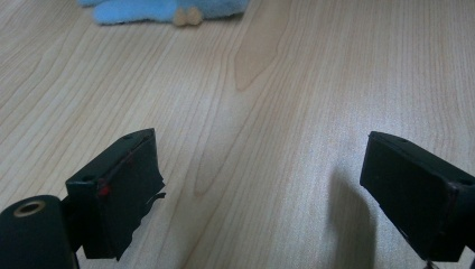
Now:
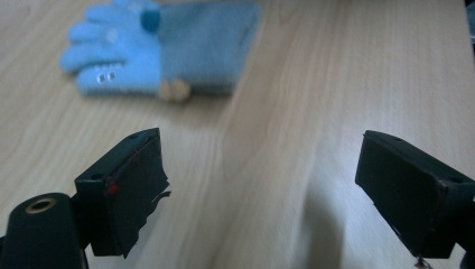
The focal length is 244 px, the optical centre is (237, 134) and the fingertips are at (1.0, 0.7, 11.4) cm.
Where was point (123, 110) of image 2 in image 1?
[138, 34]
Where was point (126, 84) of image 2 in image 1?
[140, 10]
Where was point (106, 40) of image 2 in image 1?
out of view
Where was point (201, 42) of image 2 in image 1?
out of view
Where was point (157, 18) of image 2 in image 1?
out of view
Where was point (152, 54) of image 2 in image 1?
out of view
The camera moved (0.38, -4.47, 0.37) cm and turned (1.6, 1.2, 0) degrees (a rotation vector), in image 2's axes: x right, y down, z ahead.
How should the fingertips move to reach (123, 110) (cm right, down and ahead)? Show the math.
Same point in image 1: (138, 34)
Lens distortion: small
With the camera's turn undone = (138, 34) rotated by (-1.6, -1.2, 0) degrees = (133, 41)
Shift in y = 41 - 110 = -69 px
Pixels from centre = 41 - 134 = -93 px
Depth = (focal length * move down - pixels from centre * move ahead) / shift = (244 * (-4.47) - (-93) * 0.37) / (-69) = (-1090.68 - (-34.41)) / (-69) = -1056.27 / (-69) = 15.3 cm
Right of the camera = (x - centre x) * depth / focal length = (123 - 237) * 15.3 / 244 = -7.1 cm
Down from the camera = (y - centre y) * depth / focal length = (110 - 134) * 15.3 / 244 = -1.5 cm
Offset = (right, down, depth) - fingertips = (-7.1, -1.5, 15.3) - (1.0, 0.7, 11.4) = (-8.1, -2.2, 3.9) cm
Between the fingers? no
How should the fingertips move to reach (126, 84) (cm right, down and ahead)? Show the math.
Same point in image 1: (140, 10)
Lens distortion: small
With the camera's turn undone = (140, 10) rotated by (-1.6, -1.2, 0) degrees = (135, 17)
Shift in y = 17 - 84 = -67 px
Pixels from centre = 17 - 134 = -117 px
Depth = (focal length * move down - pixels from centre * move ahead) / shift = (244 * (-4.47) - (-117) * 0.37) / (-67) = (-1090.68 - (-43.29)) / (-67) = -1047.39 / (-67) = 15.6 cm
Right of the camera = (x - centre x) * depth / focal length = (126 - 237) * 15.6 / 244 = -7.1 cm
Down from the camera = (y - centre y) * depth / focal length = (84 - 134) * 15.6 / 244 = -3.2 cm
Offset = (right, down, depth) - fingertips = (-7.1, -3.2, 15.6) - (1.0, 0.7, 11.4) = (-8.1, -3.9, 4.2) cm
Between the fingers? no
